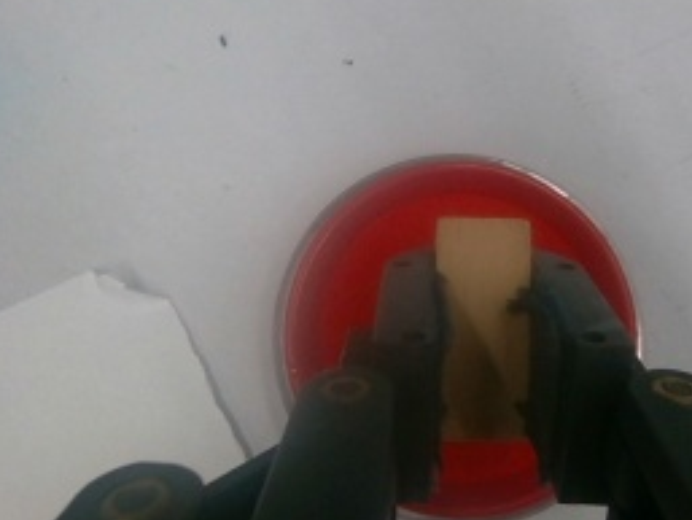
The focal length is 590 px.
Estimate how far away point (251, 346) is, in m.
0.134
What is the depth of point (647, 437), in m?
0.066
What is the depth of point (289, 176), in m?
0.141
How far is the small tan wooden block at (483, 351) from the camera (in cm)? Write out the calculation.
Real span ≈ 3.5 cm
Edges: (483, 219), (483, 437)
Span in the image = 437 − 219 = 218 px
Distance from the camera = focal length × real span / span in the image = 590 × 3.5 / 218 = 9.5 cm
